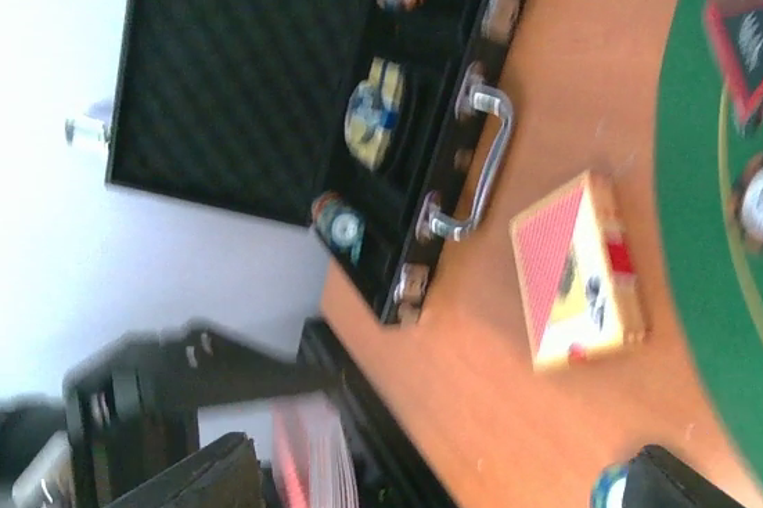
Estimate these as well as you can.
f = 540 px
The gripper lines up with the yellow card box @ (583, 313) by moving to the right.
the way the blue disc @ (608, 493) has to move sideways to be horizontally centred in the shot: left.
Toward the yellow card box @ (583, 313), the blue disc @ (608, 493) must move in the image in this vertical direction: up.
